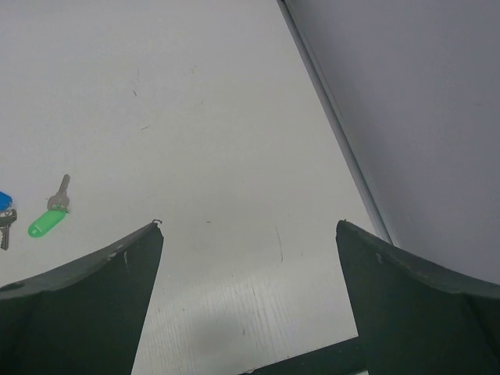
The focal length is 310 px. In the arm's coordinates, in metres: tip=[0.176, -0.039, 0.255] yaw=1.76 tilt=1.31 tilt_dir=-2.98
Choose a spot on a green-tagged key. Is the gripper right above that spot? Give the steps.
Green-tagged key: at (52, 216)
Going straight down, the gripper lands at: (229, 288)
Error right in the image ≈ -0.226 m
Error up in the image ≈ 0.084 m
Image right, in the arm's axes = (cos(yaw), sin(yaw)) = (cos(1.76), sin(1.76)) = (-0.188, 0.982)
Image up, in the arm's axes = (-sin(yaw), cos(yaw)) = (-0.982, -0.188)
Move = error right · image right + error up · image up = -0.226 · (-0.188, 0.982) + 0.084 · (-0.982, -0.188) = (-0.040, -0.238) m
New position = tip + move = (0.176, -0.039) + (-0.040, -0.238) = (0.136, -0.277) m
Length of the move = √((-0.040)² + (-0.238)²) = 0.241 m
Lined up (within 0.02 m)? 0.241 ≥ 0.02, so no
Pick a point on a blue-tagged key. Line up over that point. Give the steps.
Blue-tagged key: at (5, 201)
Going straight down, the gripper lands at: (229, 288)
Error right in the image ≈ -0.287 m
Error up in the image ≈ 0.103 m
Image right, in the arm's axes = (cos(yaw), sin(yaw)) = (cos(1.76), sin(1.76)) = (-0.188, 0.982)
Image up, in the arm's axes = (-sin(yaw), cos(yaw)) = (-0.982, -0.188)
Move = error right · image right + error up · image up = -0.287 · (-0.188, 0.982) + 0.103 · (-0.982, -0.188) = (-0.047, -0.301) m
New position = tip + move = (0.176, -0.039) + (-0.047, -0.301) = (0.129, -0.340) m
Length of the move = √((-0.047)² + (-0.301)²) = 0.305 m
Lined up before the move (within 0.02 m)? 0.305 ≥ 0.02, so no
